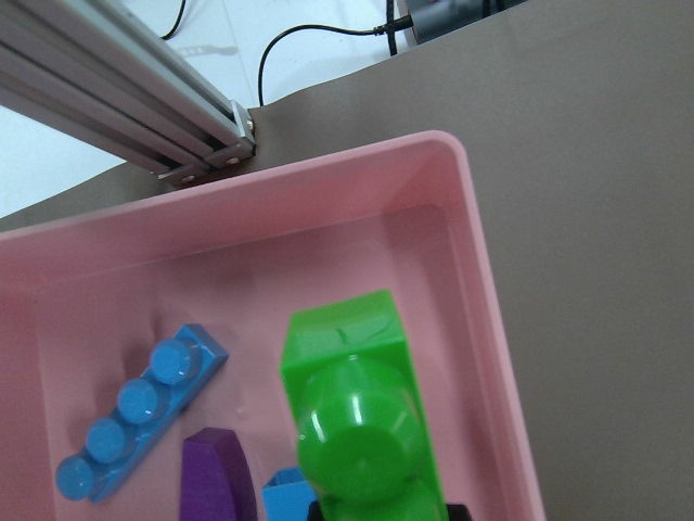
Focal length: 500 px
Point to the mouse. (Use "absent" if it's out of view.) absent
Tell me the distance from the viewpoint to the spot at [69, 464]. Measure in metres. 0.296 meters
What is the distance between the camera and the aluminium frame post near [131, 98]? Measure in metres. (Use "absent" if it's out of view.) 0.235 meters
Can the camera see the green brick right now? Yes
